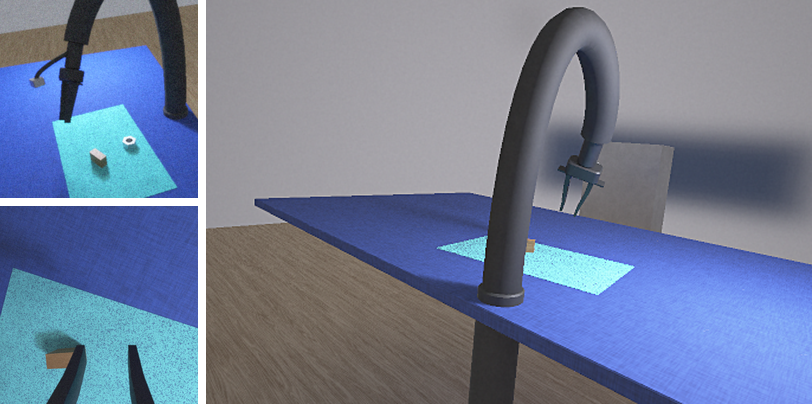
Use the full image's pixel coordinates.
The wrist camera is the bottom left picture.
Operator: The block relative to the end effector axis, up/down, as seen from the wrist camera?
Robot: 8.6 centimeters down.
Operator: You're trying to reach the block. Move left or right?
Robot: Left.
Operator: By how much should the gripper move forward to bring its tips level with the block?
Robot: Approximately 8.2 centimeters.
